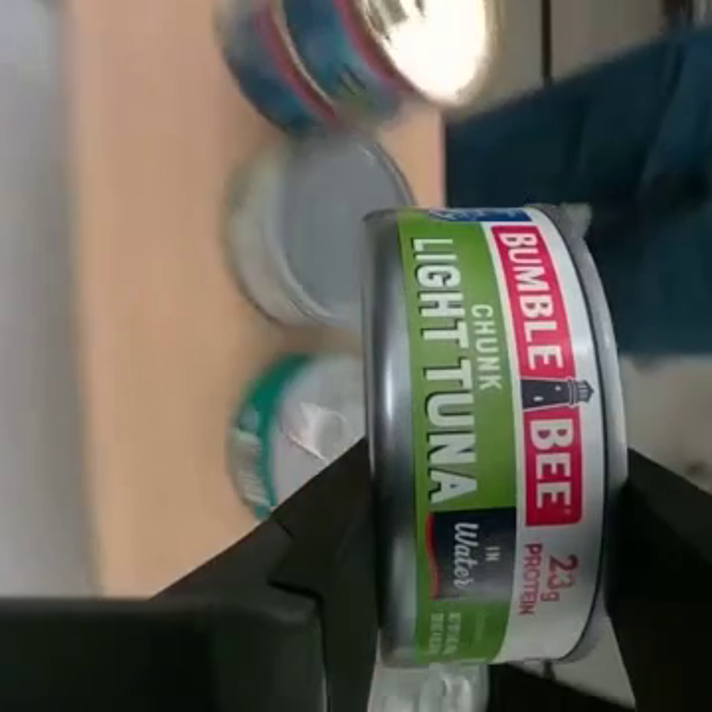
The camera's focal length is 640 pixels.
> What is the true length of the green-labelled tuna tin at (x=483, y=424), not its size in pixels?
69 mm
